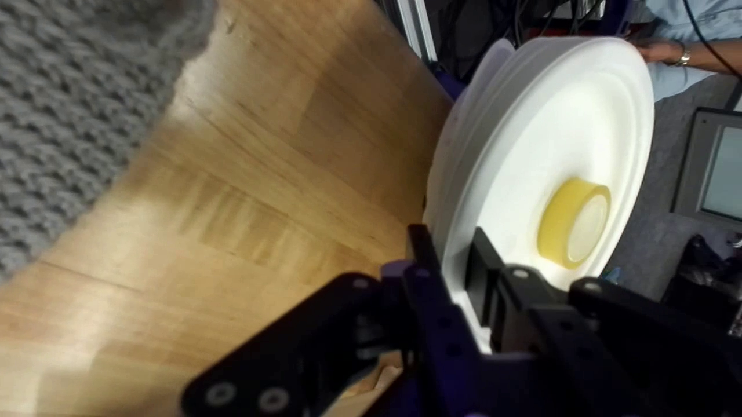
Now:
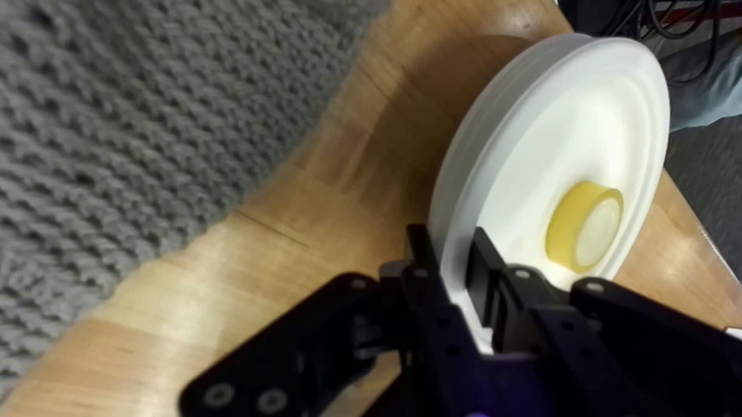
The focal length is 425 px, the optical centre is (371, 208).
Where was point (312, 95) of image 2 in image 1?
[117, 143]
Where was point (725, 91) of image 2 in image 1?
hidden
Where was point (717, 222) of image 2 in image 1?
hidden
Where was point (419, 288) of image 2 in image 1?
on the gripper
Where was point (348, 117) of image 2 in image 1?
[180, 156]
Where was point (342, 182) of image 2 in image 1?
[179, 222]
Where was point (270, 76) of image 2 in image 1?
[60, 125]
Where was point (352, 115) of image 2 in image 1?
[184, 154]
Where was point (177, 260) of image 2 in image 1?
out of view
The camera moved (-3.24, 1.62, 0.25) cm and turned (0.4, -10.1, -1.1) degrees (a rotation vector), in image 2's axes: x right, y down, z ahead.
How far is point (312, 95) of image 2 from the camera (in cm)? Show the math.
Match in image 1: (117, 143)
Lens distortion: small
With the camera's turn undone = (117, 143) rotated by (-0.4, 10.1, 1.1) degrees = (211, 147)
Shift in x = 211 − 312 = -101 px
Pixels from centre = 211 − 371 = -160 px
Depth = (focal length × move right − pixels from centre × move ahead) / shift = (425 × (-3.24) − (-160) × 0.25) / (-101) = (-1377 − (-40)) / (-101) = -1337 / (-101) = 13.2 cm
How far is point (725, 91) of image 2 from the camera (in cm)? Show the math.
Match in image 1: hidden, so can't triangulate
Depth ≈ 98.7 cm
